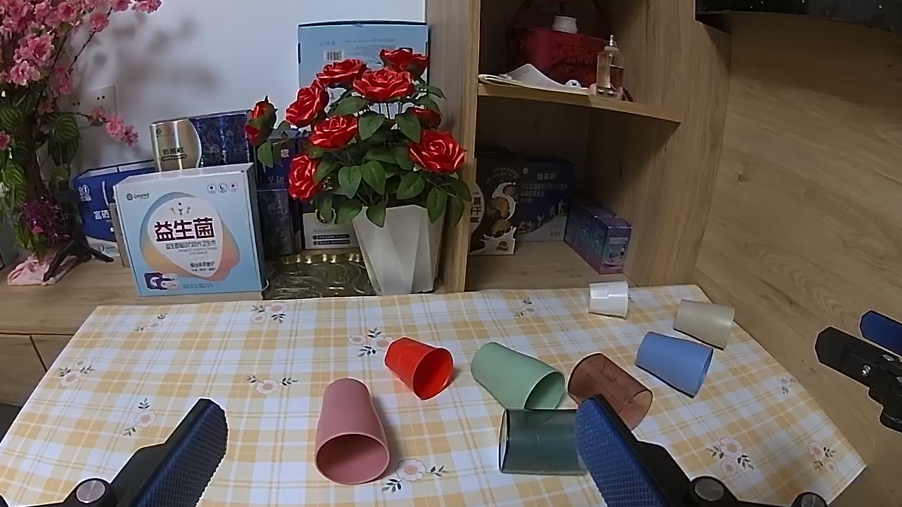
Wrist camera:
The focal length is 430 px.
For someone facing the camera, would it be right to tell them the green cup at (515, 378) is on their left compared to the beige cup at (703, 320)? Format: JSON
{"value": "no"}
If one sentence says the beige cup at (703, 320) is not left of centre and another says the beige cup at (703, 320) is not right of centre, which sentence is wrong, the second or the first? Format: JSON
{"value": "the second"}
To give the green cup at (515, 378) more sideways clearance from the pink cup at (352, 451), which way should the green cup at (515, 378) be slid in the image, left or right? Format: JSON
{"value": "right"}
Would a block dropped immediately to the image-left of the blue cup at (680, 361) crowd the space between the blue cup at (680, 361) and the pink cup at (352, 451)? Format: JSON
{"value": "yes"}
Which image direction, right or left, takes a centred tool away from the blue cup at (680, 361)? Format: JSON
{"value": "left"}
